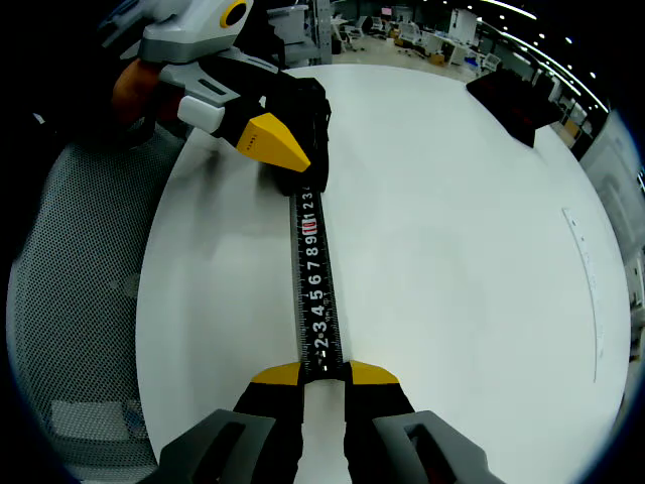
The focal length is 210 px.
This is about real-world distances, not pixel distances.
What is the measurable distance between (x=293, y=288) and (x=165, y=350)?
12.5 cm

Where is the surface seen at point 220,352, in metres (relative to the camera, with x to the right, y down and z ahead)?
(-0.075, 0.069, 0.128)

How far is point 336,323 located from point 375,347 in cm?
3.6

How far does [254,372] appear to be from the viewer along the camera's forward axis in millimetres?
123

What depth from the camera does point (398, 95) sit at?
27.1cm

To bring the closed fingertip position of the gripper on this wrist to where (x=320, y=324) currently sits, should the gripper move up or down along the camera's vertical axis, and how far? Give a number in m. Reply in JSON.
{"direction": "up", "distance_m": 0.024}

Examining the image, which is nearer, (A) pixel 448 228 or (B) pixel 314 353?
(B) pixel 314 353

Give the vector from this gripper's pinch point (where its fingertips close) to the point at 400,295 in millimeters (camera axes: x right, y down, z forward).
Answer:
(48, -34, 14)

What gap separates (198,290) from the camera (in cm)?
14.8

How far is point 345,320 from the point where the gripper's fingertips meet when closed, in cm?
2.4

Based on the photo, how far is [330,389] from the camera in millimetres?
117

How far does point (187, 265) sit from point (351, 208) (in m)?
0.150

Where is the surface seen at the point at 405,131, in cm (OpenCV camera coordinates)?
(9.9, -15.4, 21.9)

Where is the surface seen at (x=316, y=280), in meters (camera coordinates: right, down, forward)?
(-0.005, 0.015, 0.126)

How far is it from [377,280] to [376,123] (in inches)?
8.07

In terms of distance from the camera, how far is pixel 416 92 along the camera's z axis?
282 mm

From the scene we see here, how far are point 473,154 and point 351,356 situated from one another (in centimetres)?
27.0

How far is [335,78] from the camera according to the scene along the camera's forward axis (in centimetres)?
31.4

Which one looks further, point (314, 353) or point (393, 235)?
point (393, 235)

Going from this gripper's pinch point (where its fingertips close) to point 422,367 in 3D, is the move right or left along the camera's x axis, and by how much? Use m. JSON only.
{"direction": "right", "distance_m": 0.061}

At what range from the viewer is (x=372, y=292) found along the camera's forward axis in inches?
5.59

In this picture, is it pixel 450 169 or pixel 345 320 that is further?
pixel 450 169

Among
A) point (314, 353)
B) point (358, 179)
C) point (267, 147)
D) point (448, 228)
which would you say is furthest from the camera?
point (358, 179)

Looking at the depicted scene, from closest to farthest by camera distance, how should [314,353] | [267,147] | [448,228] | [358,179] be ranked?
[314,353], [267,147], [448,228], [358,179]

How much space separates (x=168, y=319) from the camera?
0.454ft

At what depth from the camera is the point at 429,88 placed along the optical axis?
0.973 feet

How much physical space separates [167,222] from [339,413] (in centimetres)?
23.7
